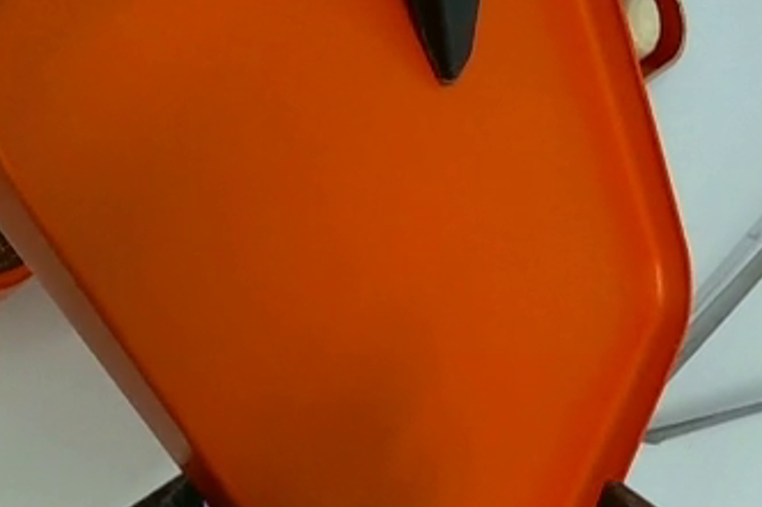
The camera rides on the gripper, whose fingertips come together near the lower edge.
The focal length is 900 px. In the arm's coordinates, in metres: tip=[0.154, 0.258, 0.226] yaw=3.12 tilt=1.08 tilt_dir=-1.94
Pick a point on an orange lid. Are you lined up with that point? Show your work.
Orange lid: at (386, 299)
Going straight down, the gripper lands at: (344, 496)
Gap right in the picture ≈ 0.010 m
Gap up in the picture ≈ 0.038 m
Picture right, in the arm's axes = (cos(yaw), sin(yaw)) = (cos(3.12), sin(3.12)) = (-1.000, 0.022)
Picture up, in the arm's axes = (-sin(yaw), cos(yaw)) = (-0.022, -1.000)
Move = gap right × picture right + gap up × picture up = 0.010 × (-1.000, 0.022) + 0.038 × (-0.022, -1.000) = (-0.011, -0.038) m
Goal = tip + move = (0.154, 0.258) + (-0.011, -0.038) = (0.143, 0.220) m
Length of the move = √((-0.011)² + (-0.038)²) = 0.040 m
Lined up (within 0.02 m)? 0.040 ≥ 0.02, so no
